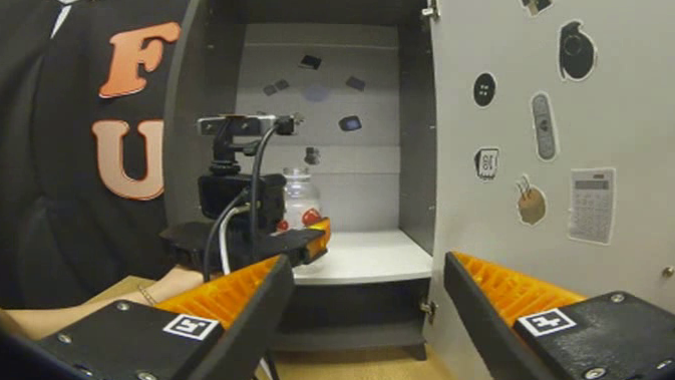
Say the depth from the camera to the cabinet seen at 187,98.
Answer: About 398 millimetres from the camera.
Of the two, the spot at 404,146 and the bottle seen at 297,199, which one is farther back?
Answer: The spot at 404,146 is deeper.
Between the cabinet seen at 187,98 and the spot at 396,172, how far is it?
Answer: Just about 477 millimetres.
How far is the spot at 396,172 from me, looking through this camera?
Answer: The spot at 396,172 sits about 710 millimetres away.
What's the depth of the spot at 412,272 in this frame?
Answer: Estimated at 484 millimetres.
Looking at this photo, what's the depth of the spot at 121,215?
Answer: Its depth is about 835 millimetres.
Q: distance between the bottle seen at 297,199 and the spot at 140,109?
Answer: approx 659 millimetres
